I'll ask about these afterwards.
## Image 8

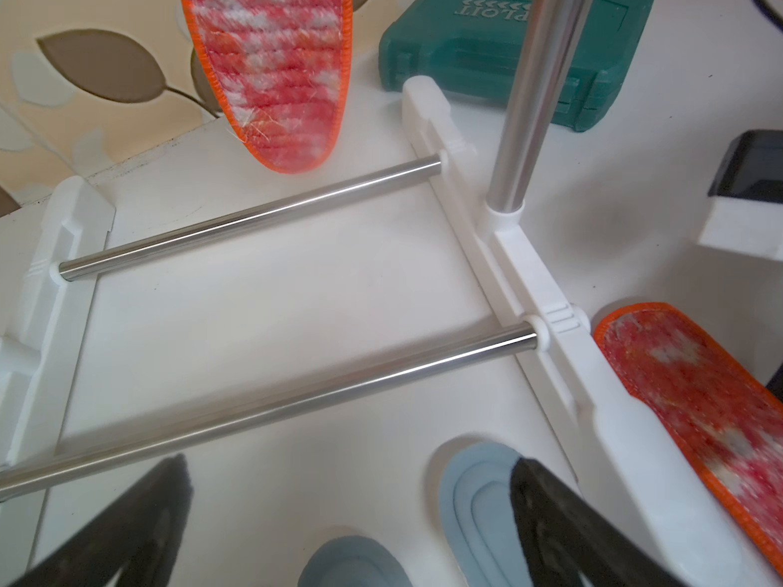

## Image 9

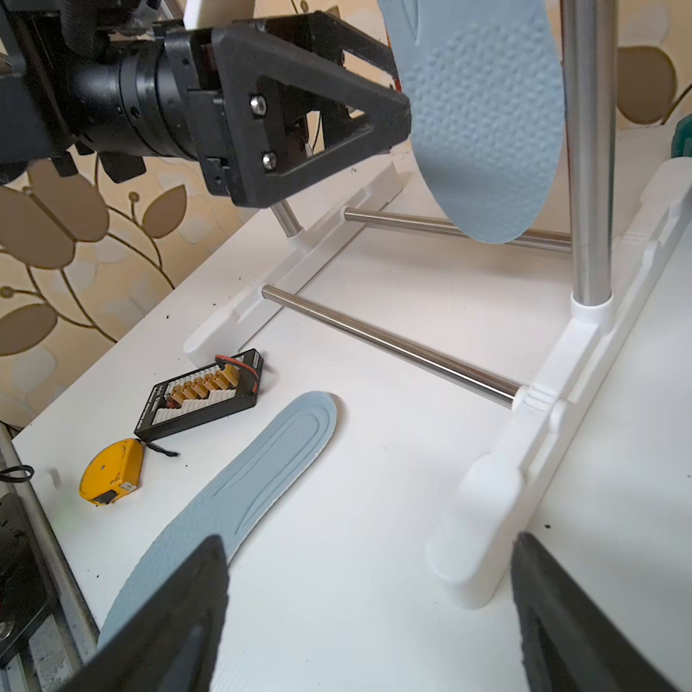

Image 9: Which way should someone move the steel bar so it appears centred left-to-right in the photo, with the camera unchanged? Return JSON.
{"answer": "left"}
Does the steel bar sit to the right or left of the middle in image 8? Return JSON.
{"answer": "left"}
